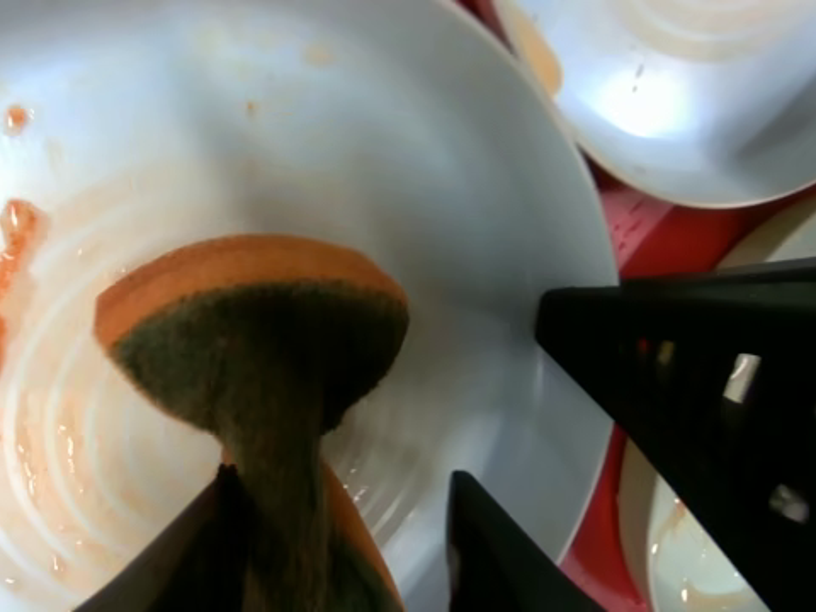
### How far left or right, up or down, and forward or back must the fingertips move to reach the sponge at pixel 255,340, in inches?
0.6 inches to the left, then 0.9 inches up, then 0.7 inches forward

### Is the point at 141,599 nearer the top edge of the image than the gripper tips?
no

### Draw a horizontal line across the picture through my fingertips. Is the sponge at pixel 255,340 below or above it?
above

